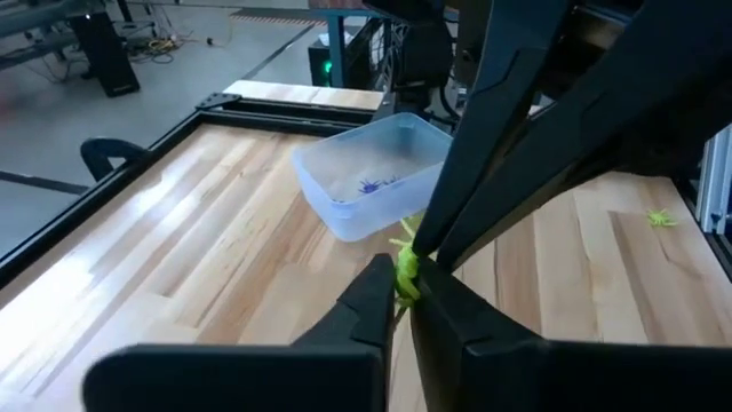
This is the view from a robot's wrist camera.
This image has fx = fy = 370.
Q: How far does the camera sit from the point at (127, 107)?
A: 2806 mm
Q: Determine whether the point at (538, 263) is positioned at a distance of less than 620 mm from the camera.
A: yes
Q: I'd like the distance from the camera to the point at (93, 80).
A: 3208 mm
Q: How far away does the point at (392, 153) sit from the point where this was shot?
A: 545 mm
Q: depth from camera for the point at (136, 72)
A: 3323 mm
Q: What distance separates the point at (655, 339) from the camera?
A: 324 mm
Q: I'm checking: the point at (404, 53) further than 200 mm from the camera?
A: yes
